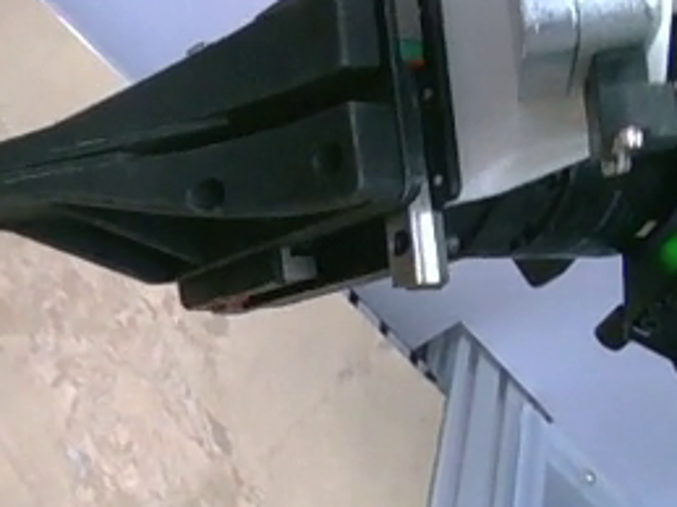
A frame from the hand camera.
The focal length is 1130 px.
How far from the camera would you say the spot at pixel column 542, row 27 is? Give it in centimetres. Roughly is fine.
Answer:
I'd say 23 centimetres.
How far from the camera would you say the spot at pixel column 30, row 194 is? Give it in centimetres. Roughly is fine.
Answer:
I'd say 28 centimetres.
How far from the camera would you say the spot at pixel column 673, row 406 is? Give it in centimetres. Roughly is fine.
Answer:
I'd say 80 centimetres.
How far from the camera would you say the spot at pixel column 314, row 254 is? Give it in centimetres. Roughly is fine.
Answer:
I'd say 30 centimetres.
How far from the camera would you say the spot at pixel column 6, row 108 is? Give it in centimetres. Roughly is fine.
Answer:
I'd say 56 centimetres.
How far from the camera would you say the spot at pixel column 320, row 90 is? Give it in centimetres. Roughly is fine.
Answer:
I'd say 27 centimetres.
